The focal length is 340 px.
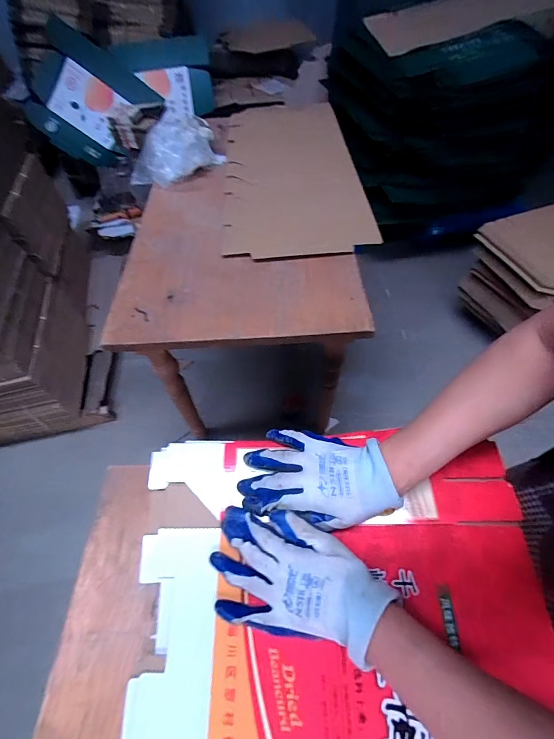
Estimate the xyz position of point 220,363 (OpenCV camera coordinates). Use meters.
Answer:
(-0.246, -0.028, 1.465)

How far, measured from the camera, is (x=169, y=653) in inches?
13.93

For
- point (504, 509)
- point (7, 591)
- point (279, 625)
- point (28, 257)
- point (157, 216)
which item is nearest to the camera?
point (279, 625)

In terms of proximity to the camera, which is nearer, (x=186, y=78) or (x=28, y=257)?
(x=28, y=257)

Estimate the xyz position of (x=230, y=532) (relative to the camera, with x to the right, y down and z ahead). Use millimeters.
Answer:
(-51, 180, 378)

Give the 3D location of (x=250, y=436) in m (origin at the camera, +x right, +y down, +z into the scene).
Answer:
(-0.108, 0.275, 1.403)

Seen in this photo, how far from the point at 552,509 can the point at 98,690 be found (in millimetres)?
635

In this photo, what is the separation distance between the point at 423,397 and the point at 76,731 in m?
1.43

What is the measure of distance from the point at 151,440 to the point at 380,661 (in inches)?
54.32

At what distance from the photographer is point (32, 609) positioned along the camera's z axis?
112.1cm

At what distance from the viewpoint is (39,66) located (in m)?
1.69

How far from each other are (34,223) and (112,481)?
1269 millimetres

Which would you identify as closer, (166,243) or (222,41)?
(166,243)

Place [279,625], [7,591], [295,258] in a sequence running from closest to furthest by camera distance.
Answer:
[279,625]
[295,258]
[7,591]

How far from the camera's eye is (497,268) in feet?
4.46

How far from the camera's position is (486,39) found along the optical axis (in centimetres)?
140.8

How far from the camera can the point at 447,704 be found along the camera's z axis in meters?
0.26

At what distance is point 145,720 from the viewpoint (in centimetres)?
32.2

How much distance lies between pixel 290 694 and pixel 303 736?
0.099 feet

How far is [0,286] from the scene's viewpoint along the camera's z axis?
1.10m

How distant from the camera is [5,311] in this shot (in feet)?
3.61

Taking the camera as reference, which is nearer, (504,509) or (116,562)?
(504,509)

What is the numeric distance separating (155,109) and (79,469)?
5.779ft
